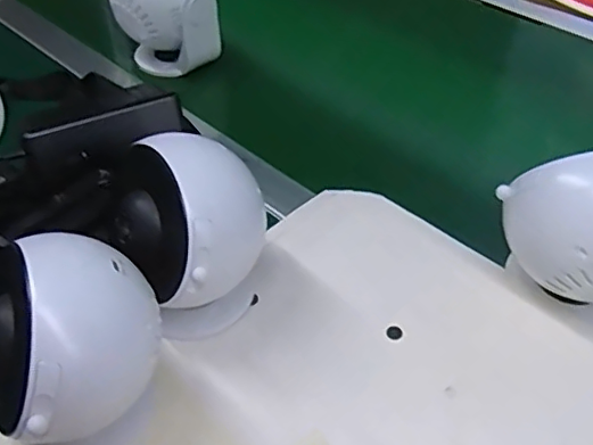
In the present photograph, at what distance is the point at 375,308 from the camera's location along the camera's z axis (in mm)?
438

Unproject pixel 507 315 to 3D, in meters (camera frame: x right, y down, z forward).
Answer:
(0.142, 0.063, 0.427)

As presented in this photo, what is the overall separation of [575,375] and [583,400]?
0.057 ft

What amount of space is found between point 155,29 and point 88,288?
39.9cm

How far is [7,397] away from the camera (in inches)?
12.63

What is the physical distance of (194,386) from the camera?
0.39 meters

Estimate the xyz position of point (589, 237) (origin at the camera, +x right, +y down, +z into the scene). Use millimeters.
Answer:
(168, 9, 365)

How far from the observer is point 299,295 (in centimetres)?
44.8

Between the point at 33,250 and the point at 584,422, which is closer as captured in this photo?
the point at 33,250

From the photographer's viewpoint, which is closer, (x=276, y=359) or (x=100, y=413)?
(x=100, y=413)

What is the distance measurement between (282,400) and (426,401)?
0.288 feet

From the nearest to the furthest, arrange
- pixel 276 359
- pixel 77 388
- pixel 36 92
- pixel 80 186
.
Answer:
pixel 77 388 < pixel 276 359 < pixel 80 186 < pixel 36 92

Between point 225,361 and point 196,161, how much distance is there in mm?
130

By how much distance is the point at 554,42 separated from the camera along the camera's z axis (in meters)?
1.12

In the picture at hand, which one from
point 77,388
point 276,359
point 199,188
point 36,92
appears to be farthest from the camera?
point 36,92

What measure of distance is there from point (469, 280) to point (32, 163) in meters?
0.34

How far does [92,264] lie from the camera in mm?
321

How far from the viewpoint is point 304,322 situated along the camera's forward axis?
17.02 inches

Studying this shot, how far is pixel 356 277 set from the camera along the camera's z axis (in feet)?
1.50

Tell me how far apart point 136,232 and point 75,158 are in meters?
0.15

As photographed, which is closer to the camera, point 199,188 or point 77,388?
point 77,388

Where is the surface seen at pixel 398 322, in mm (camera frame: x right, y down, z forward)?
(69, 68, 429)

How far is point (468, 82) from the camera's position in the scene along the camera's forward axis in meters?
1.17
